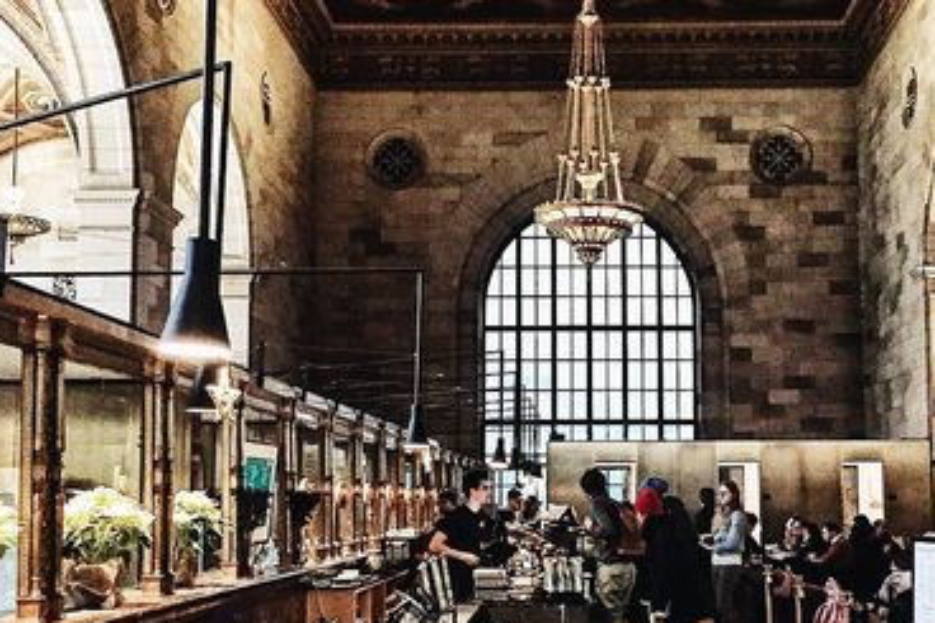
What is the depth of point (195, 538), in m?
4.691
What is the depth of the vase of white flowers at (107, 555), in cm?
378.1
